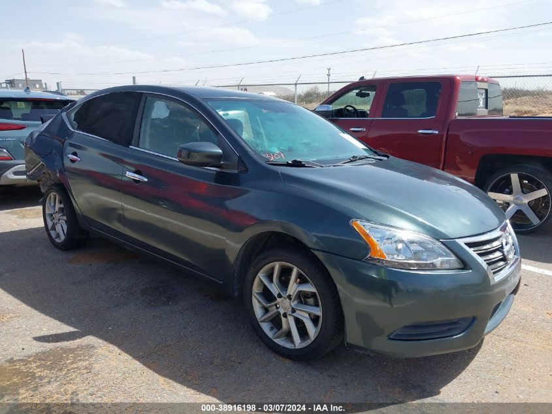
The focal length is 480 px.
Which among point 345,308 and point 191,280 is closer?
point 345,308

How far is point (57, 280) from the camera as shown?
4246 mm

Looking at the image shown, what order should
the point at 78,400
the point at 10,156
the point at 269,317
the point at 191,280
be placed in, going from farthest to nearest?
1. the point at 10,156
2. the point at 191,280
3. the point at 269,317
4. the point at 78,400

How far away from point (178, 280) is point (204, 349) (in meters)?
1.24

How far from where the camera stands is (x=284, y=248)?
2932 mm

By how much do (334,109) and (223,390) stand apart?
572 cm

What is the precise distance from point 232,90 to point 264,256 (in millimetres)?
1841

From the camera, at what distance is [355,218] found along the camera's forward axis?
2674 millimetres

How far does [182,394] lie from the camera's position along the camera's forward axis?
2.66 meters

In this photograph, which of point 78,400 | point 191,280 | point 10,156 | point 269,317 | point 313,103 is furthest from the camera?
point 313,103

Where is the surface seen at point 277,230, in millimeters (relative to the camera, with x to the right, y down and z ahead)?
(8, 141, 2881)

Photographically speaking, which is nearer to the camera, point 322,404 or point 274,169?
point 322,404

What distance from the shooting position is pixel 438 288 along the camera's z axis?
8.21 feet

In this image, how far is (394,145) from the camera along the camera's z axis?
255 inches

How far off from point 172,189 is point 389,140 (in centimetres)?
385

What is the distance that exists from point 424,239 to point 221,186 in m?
1.37

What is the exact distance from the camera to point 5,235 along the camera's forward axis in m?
5.57

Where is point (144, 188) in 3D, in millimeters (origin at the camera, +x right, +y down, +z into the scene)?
(-1022, -142, 3730)

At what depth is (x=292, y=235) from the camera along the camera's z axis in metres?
2.81

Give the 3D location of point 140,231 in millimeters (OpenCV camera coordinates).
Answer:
(-1078, 193, 3842)

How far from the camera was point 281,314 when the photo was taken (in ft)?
9.89

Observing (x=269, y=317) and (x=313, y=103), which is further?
(x=313, y=103)

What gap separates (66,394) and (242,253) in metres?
1.28
